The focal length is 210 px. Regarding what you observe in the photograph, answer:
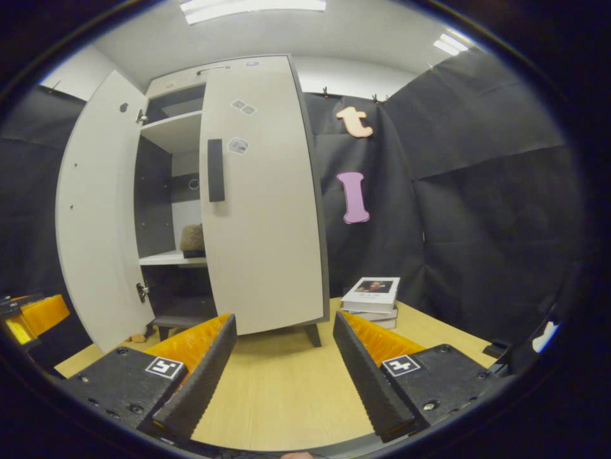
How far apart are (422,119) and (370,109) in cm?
36.7

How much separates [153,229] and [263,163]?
43.1 centimetres

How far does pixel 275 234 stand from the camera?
44.5cm

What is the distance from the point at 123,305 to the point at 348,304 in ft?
2.232

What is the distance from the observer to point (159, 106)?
46.6 cm

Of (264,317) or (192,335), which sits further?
(264,317)

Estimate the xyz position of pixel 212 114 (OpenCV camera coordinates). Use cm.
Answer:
(-22.3, -33.7, 40.0)

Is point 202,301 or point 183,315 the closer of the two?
point 183,315

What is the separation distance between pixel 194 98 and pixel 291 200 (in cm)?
57.7

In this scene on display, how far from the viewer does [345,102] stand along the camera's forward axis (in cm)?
108.1

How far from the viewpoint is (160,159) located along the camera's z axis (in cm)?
56.5

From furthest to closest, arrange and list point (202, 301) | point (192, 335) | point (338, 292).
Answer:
point (338, 292) > point (202, 301) > point (192, 335)

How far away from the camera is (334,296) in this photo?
1050 mm

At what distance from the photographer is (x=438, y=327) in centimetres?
47.1

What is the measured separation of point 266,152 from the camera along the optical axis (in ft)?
1.435

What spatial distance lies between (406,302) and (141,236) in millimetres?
1384

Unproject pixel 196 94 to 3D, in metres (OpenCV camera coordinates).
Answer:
(-0.350, -0.541, 0.475)

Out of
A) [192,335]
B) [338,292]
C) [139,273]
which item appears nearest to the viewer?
[192,335]

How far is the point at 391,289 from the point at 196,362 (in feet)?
2.378

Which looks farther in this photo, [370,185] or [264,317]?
[370,185]

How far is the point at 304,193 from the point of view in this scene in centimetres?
46.5

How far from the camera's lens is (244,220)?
16.74 inches

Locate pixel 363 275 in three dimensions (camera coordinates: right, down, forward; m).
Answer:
(0.330, 0.287, 1.078)
